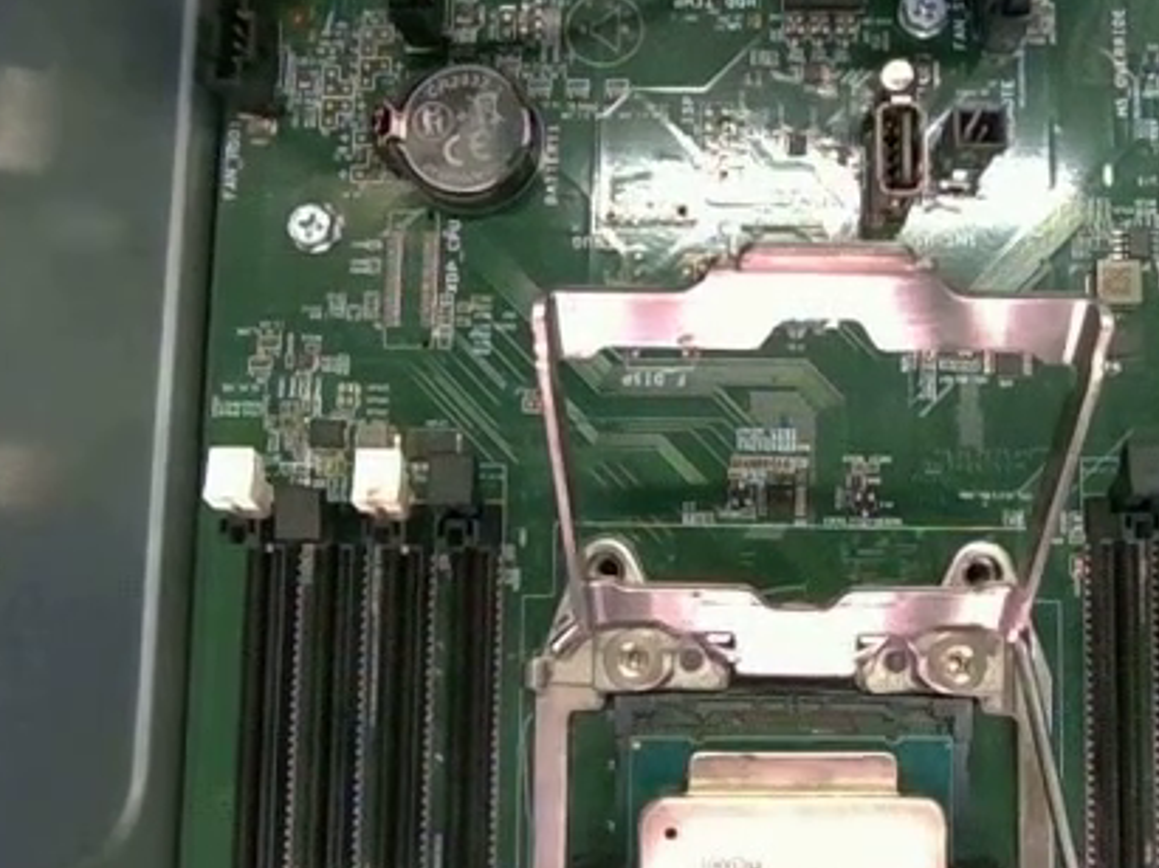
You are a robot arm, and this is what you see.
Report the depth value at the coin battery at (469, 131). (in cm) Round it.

17 centimetres.

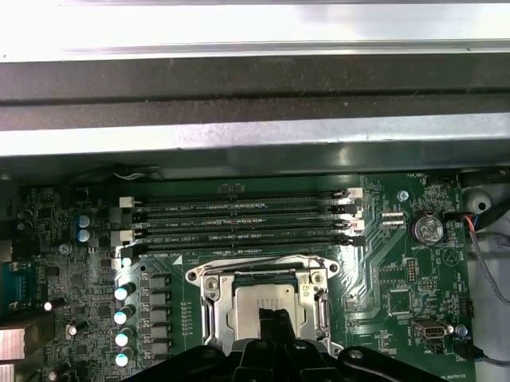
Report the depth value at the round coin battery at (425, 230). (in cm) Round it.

21 centimetres.

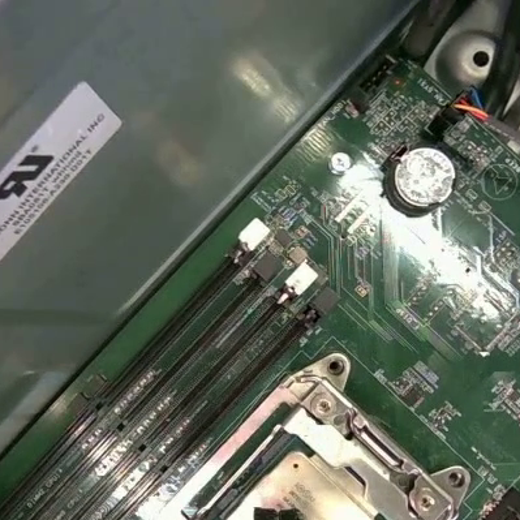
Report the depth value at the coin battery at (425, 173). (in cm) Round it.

17 centimetres.

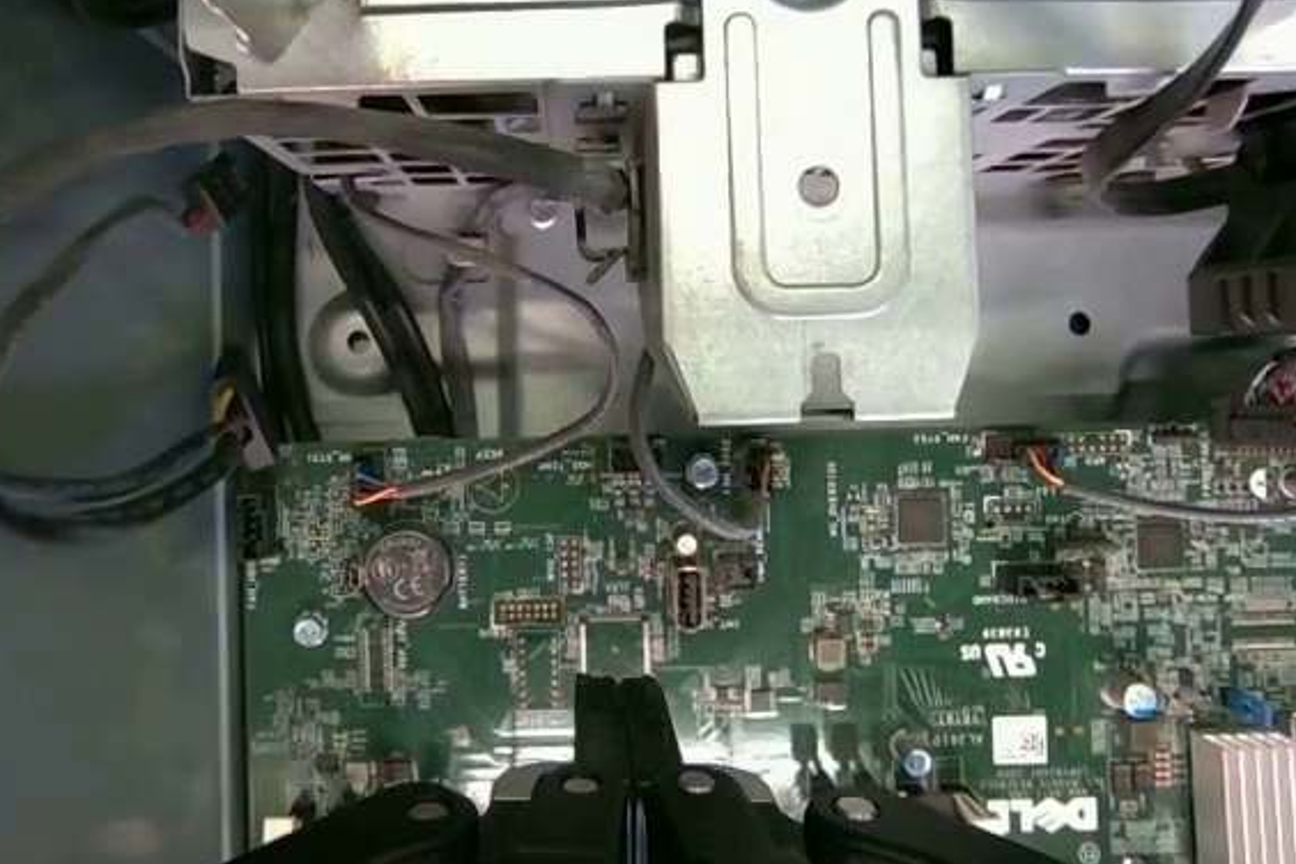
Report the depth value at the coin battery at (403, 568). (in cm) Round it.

21 centimetres.

